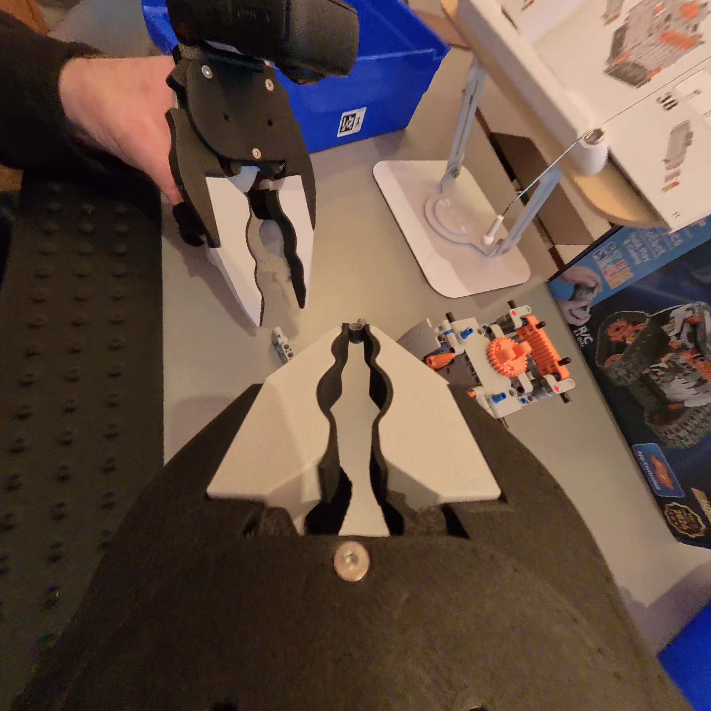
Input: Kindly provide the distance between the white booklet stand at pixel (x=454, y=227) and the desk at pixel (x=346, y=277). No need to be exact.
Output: About 17cm, straight-line.
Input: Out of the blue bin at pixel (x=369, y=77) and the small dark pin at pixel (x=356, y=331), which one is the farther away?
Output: That would be the blue bin.
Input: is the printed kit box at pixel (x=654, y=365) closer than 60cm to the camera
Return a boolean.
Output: true
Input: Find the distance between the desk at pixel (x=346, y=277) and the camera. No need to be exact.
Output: I'd say 33cm.
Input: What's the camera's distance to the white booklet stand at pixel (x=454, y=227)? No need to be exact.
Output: Maybe 39cm.
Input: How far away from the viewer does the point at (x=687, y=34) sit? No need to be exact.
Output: That's 20cm.
